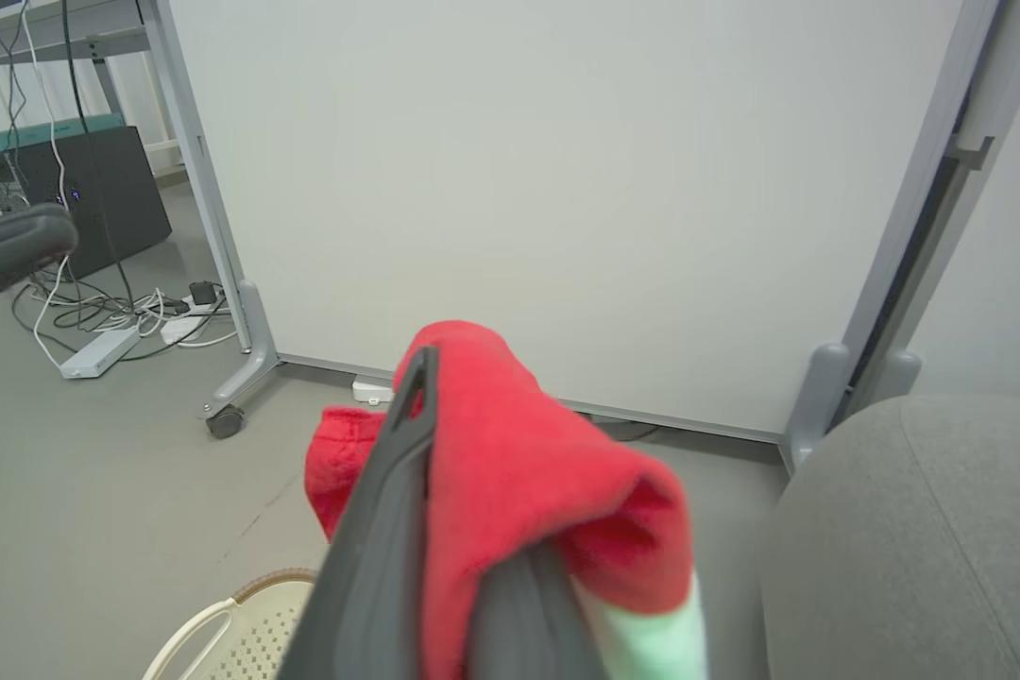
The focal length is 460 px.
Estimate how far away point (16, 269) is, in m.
0.129
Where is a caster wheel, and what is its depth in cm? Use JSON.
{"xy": [223, 423], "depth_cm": 84.2}
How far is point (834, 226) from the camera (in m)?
0.514
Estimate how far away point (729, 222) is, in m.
0.551
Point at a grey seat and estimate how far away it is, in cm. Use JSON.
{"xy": [911, 553], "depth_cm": 25.9}
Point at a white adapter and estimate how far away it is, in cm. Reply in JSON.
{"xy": [114, 343], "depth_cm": 116.0}
